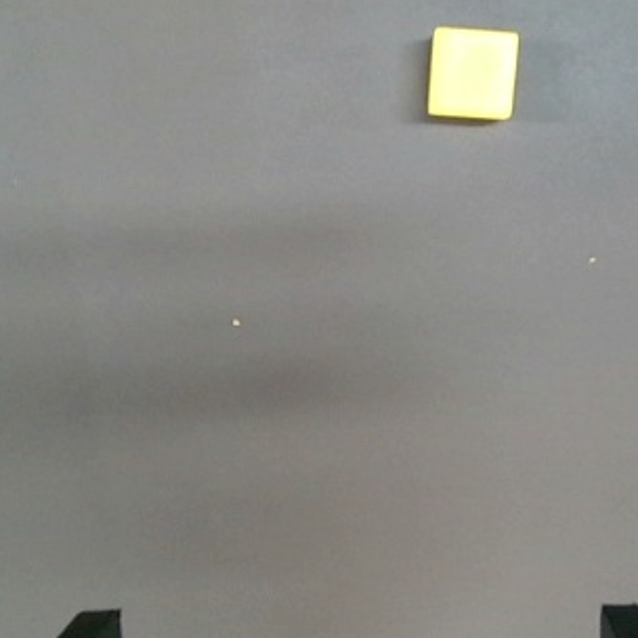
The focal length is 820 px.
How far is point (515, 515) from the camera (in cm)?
59.2
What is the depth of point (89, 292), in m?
0.555
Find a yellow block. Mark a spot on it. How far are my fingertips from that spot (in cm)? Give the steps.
Where the fingertips would meet: at (363, 622), depth ≈ 16.4 cm
Yellow block: at (475, 61), depth ≈ 47.7 cm
Forward = object depth − fingertip depth = 47.7 − 16.4 = 31.3 cm
Right of the fingertips ≈ 4.5 cm
Down from the fingertips ≈ -21.5 cm
Total distance = √(forward² + right² + down²) = √(31.3² + 4.5² + (-21.5)²) = 38.2 cm
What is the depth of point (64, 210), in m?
0.541
